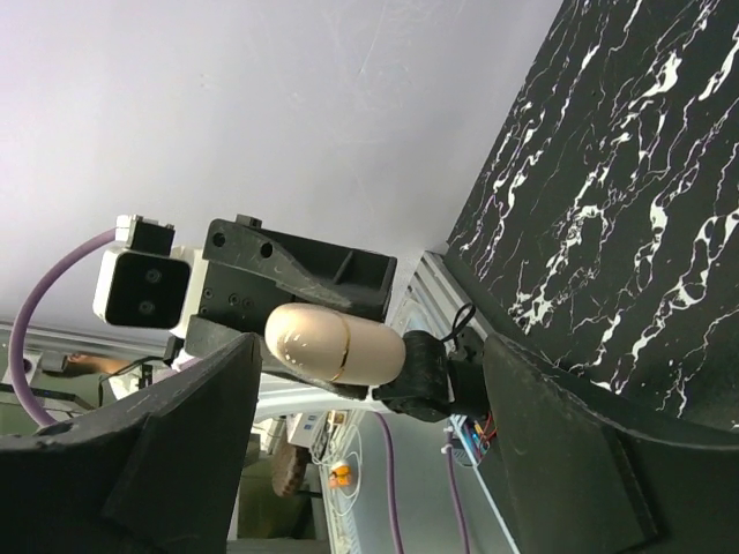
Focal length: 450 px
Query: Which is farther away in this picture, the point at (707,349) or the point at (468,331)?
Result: point at (468,331)
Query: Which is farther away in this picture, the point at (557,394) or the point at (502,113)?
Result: point at (502,113)
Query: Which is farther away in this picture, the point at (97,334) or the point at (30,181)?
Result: point at (97,334)
